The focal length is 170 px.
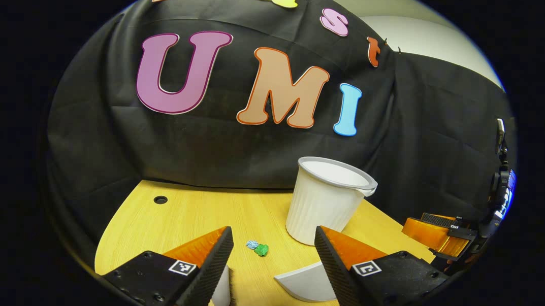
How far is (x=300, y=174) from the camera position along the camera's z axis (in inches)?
15.00

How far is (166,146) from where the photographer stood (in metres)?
0.451

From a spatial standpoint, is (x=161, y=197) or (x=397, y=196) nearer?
(x=161, y=197)

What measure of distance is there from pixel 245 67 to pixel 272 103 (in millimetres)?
161

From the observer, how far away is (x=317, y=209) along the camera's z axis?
339 millimetres

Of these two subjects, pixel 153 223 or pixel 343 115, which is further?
pixel 343 115

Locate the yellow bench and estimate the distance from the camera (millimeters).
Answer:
(189, 216), 418 millimeters

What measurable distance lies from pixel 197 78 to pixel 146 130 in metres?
0.245

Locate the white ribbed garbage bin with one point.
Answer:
(326, 203)

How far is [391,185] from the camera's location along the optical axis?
633 mm

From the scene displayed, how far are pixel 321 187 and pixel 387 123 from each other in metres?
0.616

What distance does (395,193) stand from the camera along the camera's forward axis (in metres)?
0.608

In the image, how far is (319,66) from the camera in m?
0.485

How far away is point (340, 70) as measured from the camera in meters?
0.511

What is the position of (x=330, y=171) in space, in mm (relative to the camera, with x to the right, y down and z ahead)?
(172, 60, 454)

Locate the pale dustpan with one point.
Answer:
(303, 284)

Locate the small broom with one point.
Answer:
(222, 300)

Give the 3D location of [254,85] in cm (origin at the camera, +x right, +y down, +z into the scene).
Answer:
(-5.4, -23.4, 45.0)

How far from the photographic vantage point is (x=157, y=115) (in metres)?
0.387

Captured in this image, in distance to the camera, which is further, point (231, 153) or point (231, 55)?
point (231, 153)

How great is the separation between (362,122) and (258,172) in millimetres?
508
